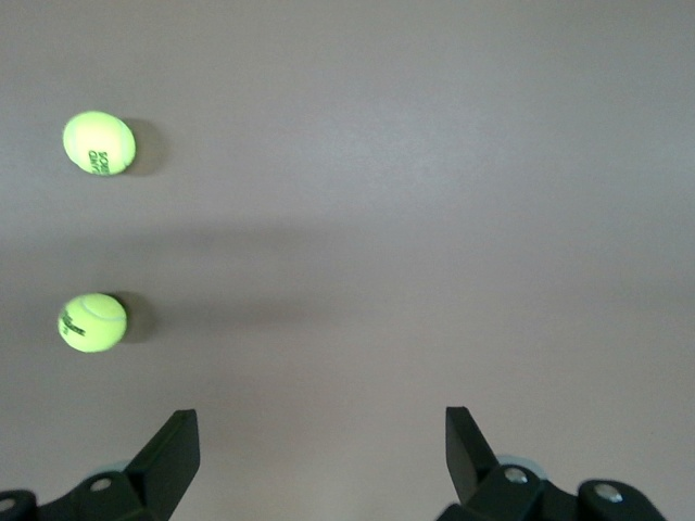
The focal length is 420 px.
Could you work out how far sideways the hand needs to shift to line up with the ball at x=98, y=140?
Left 0.247m
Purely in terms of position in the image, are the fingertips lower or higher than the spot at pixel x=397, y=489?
Higher
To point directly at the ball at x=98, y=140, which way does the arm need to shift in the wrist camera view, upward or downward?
Up
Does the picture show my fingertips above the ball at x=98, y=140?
No
